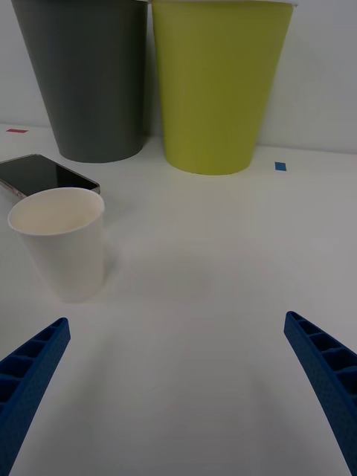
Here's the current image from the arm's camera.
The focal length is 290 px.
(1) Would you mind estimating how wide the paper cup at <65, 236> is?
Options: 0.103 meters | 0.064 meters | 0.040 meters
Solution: 0.064 meters
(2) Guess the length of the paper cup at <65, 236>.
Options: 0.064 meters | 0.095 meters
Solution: 0.095 meters
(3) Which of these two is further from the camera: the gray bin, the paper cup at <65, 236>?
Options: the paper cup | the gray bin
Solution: the gray bin
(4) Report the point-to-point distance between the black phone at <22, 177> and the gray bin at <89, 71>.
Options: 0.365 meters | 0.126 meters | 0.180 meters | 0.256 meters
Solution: 0.180 meters
